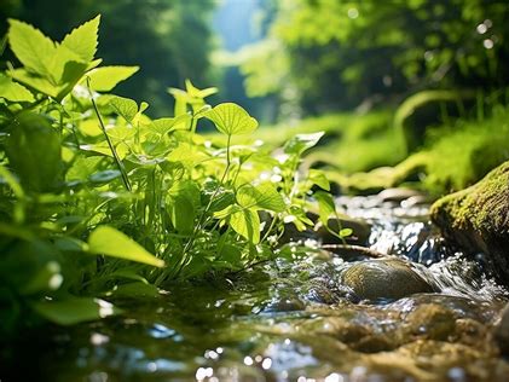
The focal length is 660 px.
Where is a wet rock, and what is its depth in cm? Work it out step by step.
Position in the image: (383, 279)
Edge pixels: (342, 277), (433, 289)
Span in pixels = √((433 - 342)² + (289 - 277)²) = 92 px
Physical span ≈ 11.6 cm
Depth = focal length × physical span / span in pixels = 660 × 11.6 / 92 = 83.2 cm
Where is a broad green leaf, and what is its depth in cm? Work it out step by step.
Position in the image: (75, 310)
Edge pixels: (34, 310), (120, 310)
Span in pixels = 120 - 34 = 86 px
Physical span ≈ 7.3 cm
Depth = focal length × physical span / span in pixels = 660 × 7.3 / 86 = 56.0 cm
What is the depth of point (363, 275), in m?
0.845
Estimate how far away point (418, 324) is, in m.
0.684
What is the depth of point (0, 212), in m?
0.692
